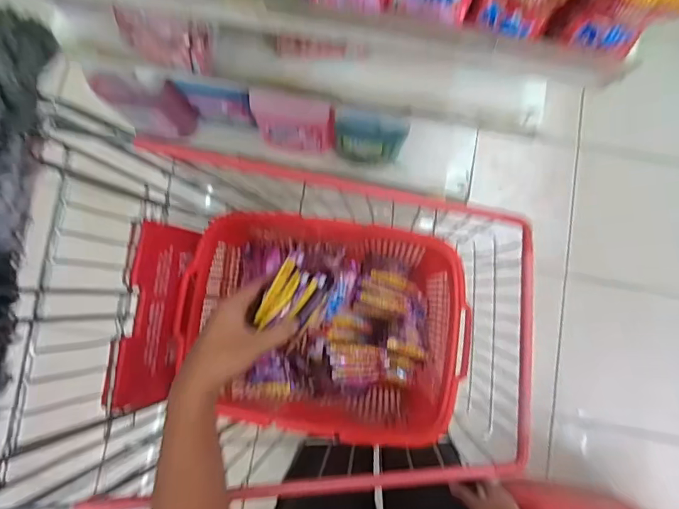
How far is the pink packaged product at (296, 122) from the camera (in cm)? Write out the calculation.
Opposite edges: (251, 113), (333, 127)
Real span ~ 19.7 cm
Apparent span = sqrt((333 - 251)**2 + (127 - 113)**2) = 83 px
Focal length ~ 450 px
Depth = focal length * real span / apparent span = 450 * 19.7 / 83 = 106.8 cm
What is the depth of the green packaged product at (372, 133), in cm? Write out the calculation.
Opposite edges: (334, 133), (409, 133)
Real span ~ 17.6 cm
Apparent span = 409 - 334 = 75 px
Depth = focal length * real span / apparent span = 450 * 17.6 / 75 = 105.6 cm
